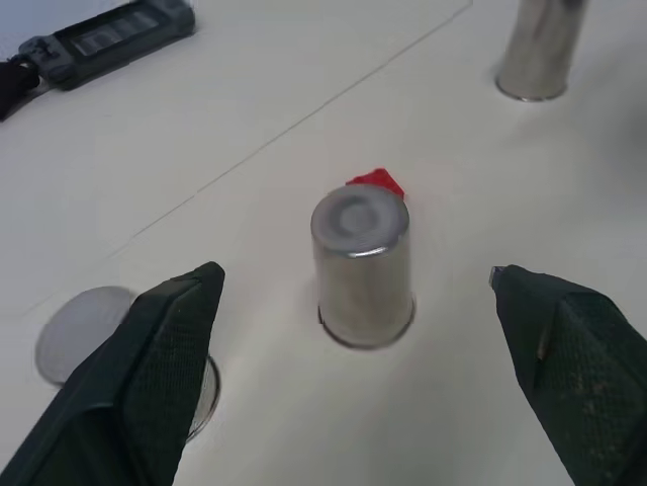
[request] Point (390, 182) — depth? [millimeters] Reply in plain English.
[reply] Point (390, 182) lies at roughly 273 millimeters from the camera.
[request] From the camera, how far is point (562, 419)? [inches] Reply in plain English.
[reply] From where the picture was taken, point (562, 419) is about 3 inches away.
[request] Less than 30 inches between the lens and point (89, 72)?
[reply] yes
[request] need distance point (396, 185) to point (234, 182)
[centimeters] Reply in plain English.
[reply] The vector from point (396, 185) to point (234, 182) has a length of 13 centimeters.
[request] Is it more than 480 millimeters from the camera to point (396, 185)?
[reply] no
